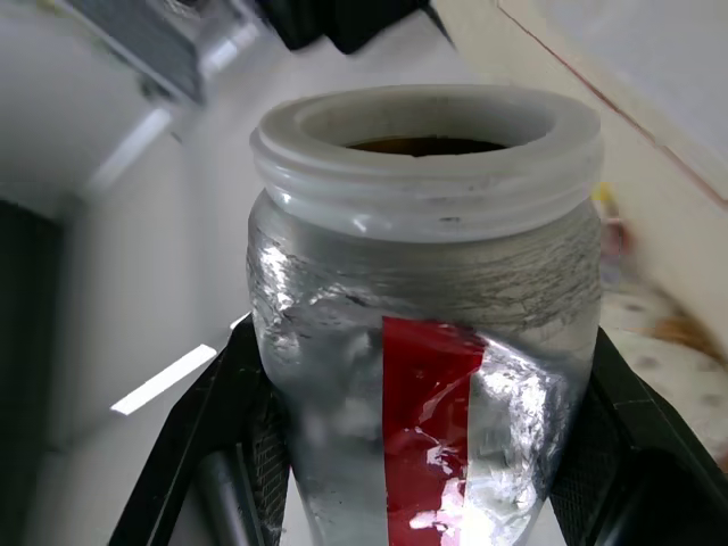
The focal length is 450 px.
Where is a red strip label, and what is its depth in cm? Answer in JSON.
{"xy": [430, 357], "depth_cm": 5.4}
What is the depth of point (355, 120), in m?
0.066
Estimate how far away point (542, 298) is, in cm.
5.5
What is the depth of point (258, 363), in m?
0.067
